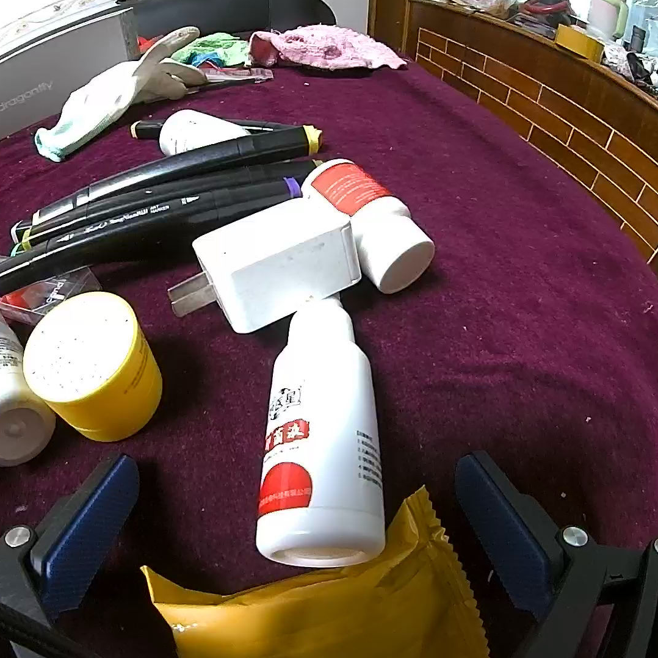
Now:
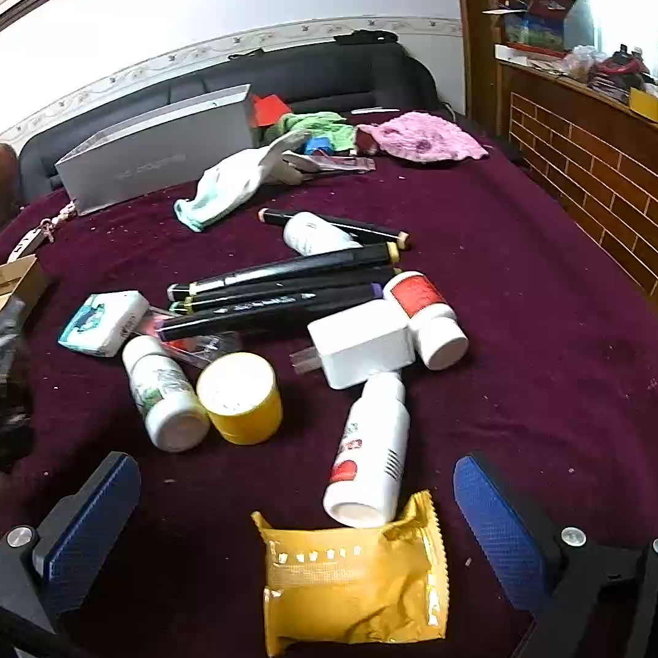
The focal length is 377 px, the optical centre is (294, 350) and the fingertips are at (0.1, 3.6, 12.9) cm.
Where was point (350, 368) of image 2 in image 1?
[264, 299]
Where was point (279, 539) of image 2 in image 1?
[196, 621]
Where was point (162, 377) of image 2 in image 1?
out of view
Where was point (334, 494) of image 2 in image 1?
[277, 526]
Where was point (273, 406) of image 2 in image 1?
[143, 373]
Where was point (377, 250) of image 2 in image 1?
[288, 136]
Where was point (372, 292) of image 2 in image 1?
[286, 189]
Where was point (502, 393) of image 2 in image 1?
[485, 322]
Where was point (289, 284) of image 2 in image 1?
[163, 190]
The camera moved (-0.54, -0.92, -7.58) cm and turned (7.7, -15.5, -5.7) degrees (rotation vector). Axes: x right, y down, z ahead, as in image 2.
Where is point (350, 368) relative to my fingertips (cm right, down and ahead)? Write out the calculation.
Match in image 1: (264, 299)
Lens distortion: small
With the camera's turn undone = (264, 299) rotated by (-7.7, 15.5, 5.7) degrees = (369, 352)
Disparity in x = 369 - 350 = 19 px
Pixels from centre = 369 - 294 = 75 px
Depth = (focal length * move right - pixels from centre * move ahead) / disparity = (377 * (-0.54) - 75 * (-7.58)) / 19 = (-203.58 - (-568.5)) / 19 = 364.92 / 19 = 19.2 cm
Right of the camera = (x - centre x) * depth / focal length = (350 - 294) * 19.2 / 377 = 2.9 cm
Down from the camera = (y - centre y) * depth / focal length = (368 - 350) * 19.2 / 377 = 0.9 cm
Offset = (right, down, depth) - fingertips = (2.9, 0.9, 19.2) - (0.1, 3.6, 12.9) = (2.8, -2.7, 6.3) cm
If I closed now, would that point be between the fingertips? no
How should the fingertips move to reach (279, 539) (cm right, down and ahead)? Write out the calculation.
Match in image 1: (196, 621)
Lens distortion: too large to triangulate
Estimated depth: about 13.5 cm
Right of the camera: about -0.6 cm
Down from the camera: about 7.4 cm
Offset = (right, down, depth) - fingertips = (-0.6, 7.4, 13.5) - (0.1, 3.6, 12.9) = (-0.7, 3.8, 0.6) cm
If I closed now, would that point be between the fingertips? no
